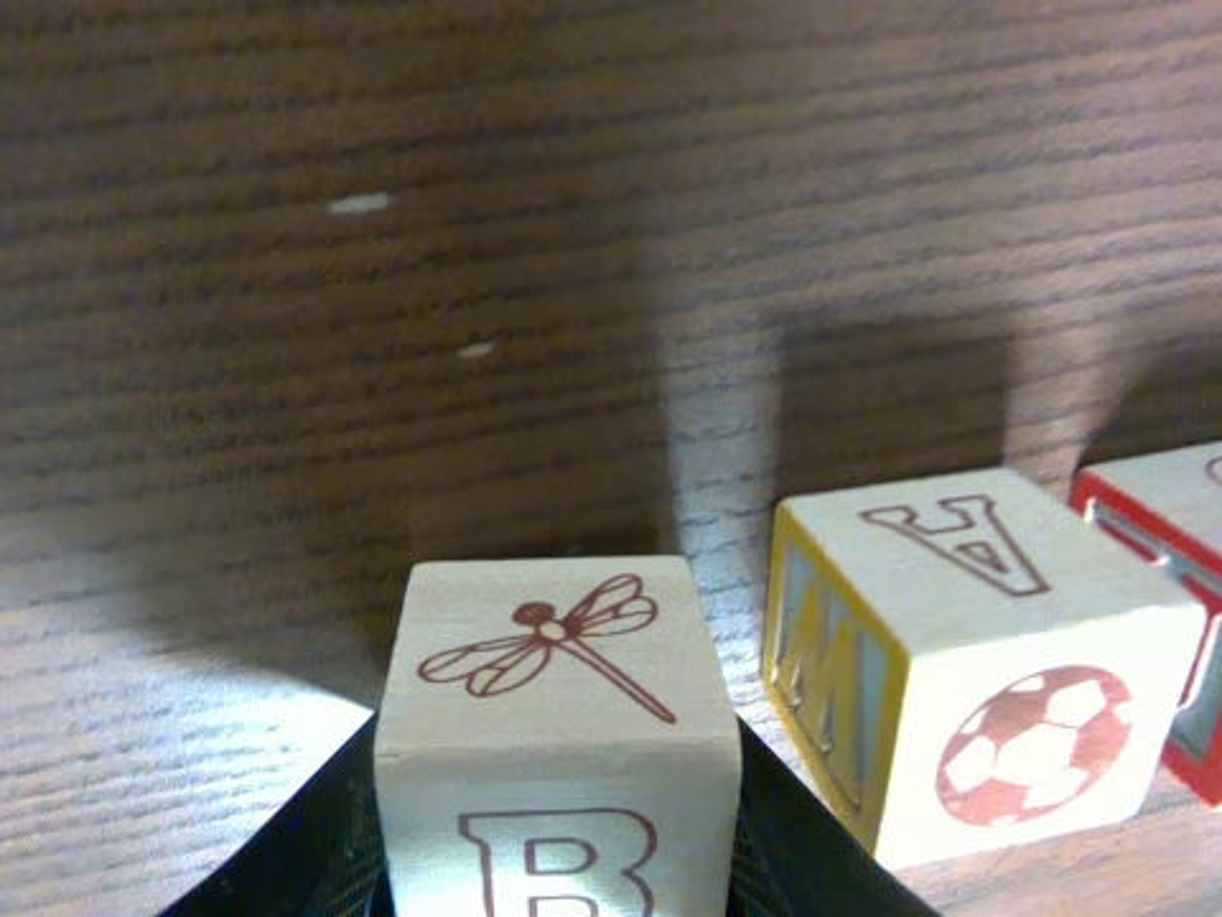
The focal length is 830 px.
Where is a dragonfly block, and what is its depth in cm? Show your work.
Position in the image: (558, 752)
Endpoints: (378, 737), (737, 737)
Span in pixels = 737 - 378 = 359 px
True span ≈ 3.0 cm
Depth = focal length * true span / span in pixels = 830 * 3.0 / 359 = 6.9 cm
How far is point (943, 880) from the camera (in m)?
0.138
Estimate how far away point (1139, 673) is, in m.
0.077
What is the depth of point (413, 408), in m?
0.085
